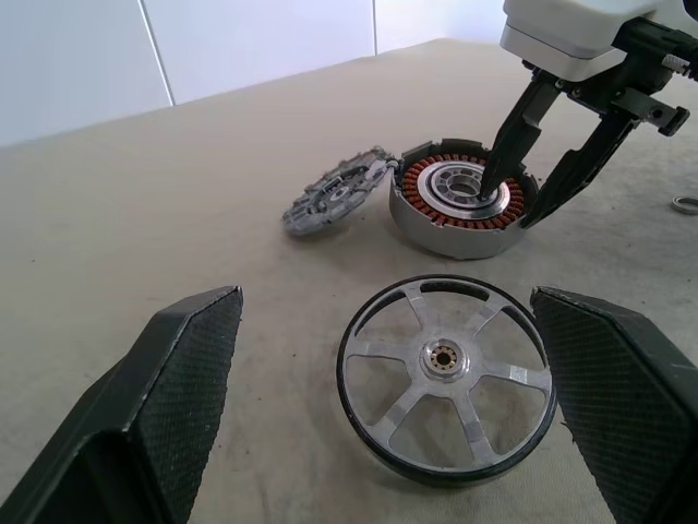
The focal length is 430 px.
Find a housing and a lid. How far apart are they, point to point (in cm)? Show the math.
Housing: pixel (458, 210), depth ≈ 26.6 cm
Lid: pixel (339, 198), depth ≈ 27.9 cm
Gap across the image ≈ 7.5 cm
Depth gap = 27.9 - 26.6 = 1.3 cm
Total distance = √(gap across the image² + depth gap²) = √(7.5² + 1.3²) = 7.6 cm
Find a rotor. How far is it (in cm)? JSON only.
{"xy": [446, 377], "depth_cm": 17.4}
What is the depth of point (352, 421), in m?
0.168
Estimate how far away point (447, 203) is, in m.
0.269
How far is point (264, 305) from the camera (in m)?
0.249
